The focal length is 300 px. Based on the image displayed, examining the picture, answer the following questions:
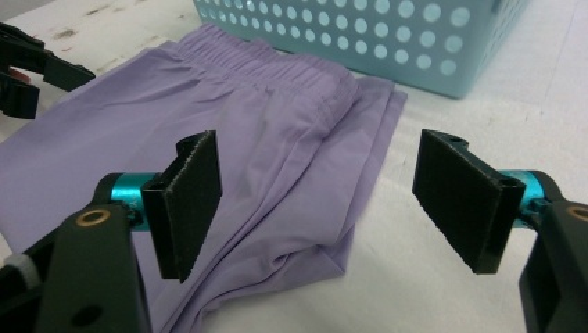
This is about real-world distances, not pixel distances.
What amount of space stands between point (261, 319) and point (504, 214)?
9.8 centimetres

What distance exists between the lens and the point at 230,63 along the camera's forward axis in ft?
0.694

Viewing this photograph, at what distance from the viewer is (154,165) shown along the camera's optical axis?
185 millimetres

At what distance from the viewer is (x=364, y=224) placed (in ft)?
0.482

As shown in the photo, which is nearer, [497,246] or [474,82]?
[497,246]

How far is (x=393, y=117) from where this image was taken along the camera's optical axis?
0.622ft

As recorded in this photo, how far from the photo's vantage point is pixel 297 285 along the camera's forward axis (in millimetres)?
131

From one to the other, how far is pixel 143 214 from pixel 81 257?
0.021 m

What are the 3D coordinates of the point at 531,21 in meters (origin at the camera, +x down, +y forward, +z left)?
(-0.117, 0.243, -0.193)

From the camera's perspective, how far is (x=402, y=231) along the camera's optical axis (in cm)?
14.1

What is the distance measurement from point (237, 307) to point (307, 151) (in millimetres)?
83

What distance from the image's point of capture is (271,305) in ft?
0.423

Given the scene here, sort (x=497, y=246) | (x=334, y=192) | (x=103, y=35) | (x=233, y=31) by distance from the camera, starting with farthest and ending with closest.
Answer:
(x=103, y=35) > (x=233, y=31) > (x=334, y=192) > (x=497, y=246)

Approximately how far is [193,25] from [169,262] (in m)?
0.330

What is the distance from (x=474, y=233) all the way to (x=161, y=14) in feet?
1.386

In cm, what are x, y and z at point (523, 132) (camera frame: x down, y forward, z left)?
(-1.9, 16.9, -13.0)

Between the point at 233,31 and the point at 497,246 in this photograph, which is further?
the point at 233,31

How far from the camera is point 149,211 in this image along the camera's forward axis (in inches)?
2.81

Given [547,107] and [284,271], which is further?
[547,107]

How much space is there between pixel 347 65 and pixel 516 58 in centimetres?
11.9

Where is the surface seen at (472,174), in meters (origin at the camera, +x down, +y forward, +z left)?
(0.002, 0.080, -0.048)

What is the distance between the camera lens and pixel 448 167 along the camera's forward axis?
90mm

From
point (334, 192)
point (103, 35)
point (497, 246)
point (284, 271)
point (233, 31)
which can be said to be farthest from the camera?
point (103, 35)
